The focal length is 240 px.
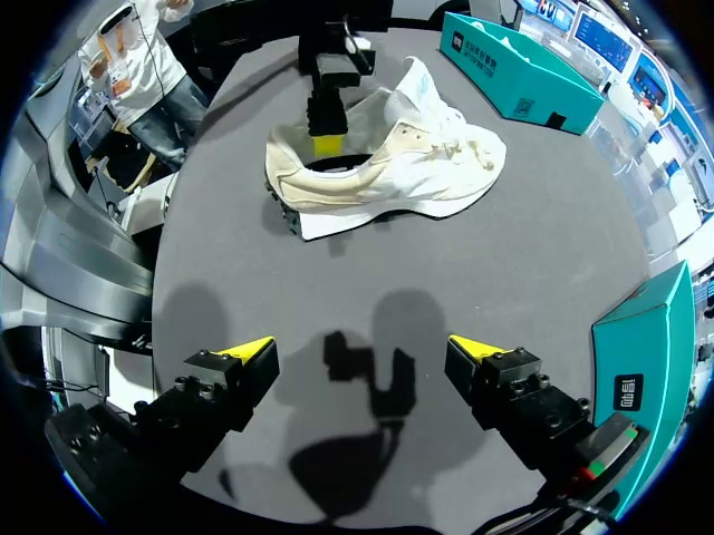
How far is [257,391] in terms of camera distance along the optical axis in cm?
8.1

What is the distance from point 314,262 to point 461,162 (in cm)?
19.0

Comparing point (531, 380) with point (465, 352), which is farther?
point (465, 352)

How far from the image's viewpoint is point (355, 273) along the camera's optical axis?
24.6 centimetres

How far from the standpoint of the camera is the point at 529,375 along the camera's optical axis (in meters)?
0.063

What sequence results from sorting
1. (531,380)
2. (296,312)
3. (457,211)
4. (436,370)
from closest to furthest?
(531,380) < (436,370) < (296,312) < (457,211)

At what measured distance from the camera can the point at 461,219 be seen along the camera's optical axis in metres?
0.265

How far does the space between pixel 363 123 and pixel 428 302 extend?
19.5 cm

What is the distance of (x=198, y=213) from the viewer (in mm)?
281

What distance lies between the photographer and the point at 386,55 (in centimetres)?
43.8

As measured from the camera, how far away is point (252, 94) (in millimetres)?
389

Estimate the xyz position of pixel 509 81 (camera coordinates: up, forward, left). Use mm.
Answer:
(321, 280, -270)

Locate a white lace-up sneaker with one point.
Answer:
[391, 167]

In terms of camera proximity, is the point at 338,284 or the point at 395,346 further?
the point at 338,284

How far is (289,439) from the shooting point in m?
0.183

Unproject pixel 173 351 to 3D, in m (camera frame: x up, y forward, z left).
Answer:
(-0.122, 0.213, 0.241)

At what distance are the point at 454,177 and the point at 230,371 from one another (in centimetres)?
24.4

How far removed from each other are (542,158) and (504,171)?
121mm
